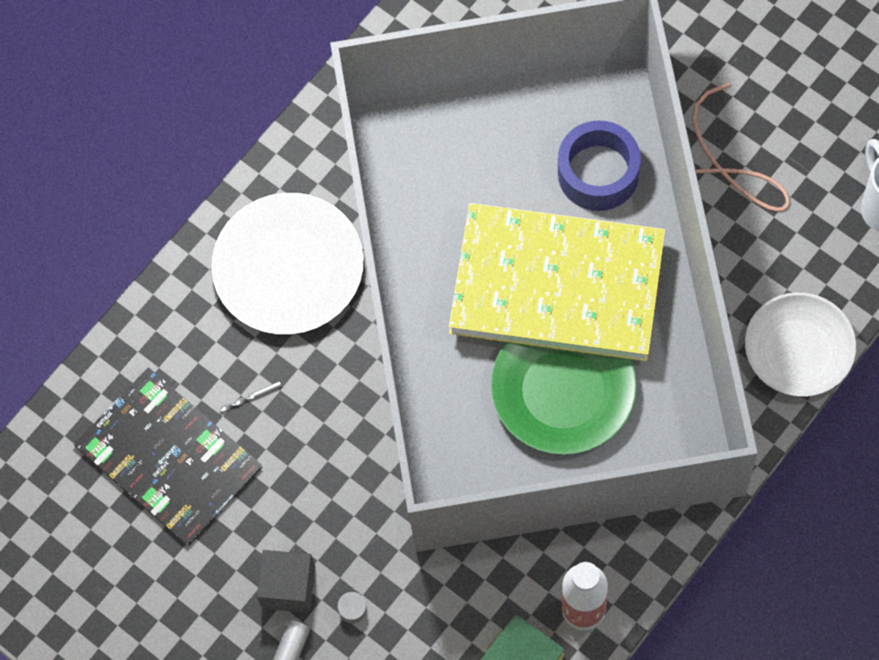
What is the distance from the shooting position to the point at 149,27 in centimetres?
414.9

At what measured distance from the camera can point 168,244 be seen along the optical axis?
2.99 metres

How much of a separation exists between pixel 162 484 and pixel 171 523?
2.01 inches

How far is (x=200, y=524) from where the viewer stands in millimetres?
2853

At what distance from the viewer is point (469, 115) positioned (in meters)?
3.03

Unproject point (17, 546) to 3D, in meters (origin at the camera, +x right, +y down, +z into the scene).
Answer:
(-0.507, 0.261, 2.863)

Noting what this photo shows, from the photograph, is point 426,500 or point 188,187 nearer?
point 426,500

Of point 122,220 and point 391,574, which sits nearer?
point 391,574

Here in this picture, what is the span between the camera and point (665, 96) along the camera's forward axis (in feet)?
9.53

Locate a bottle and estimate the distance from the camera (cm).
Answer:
(584,597), 268.0 cm

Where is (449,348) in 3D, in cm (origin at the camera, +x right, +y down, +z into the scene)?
(1.2, 2.3, 292.4)

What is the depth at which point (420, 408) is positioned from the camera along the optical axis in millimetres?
2899

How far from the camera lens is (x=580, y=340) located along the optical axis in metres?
2.87

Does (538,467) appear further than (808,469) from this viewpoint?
No

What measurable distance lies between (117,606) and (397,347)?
0.46 m

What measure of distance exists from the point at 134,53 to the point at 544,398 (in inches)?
59.54

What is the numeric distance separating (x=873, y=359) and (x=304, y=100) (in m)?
1.26

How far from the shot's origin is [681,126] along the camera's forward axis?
2.83 meters
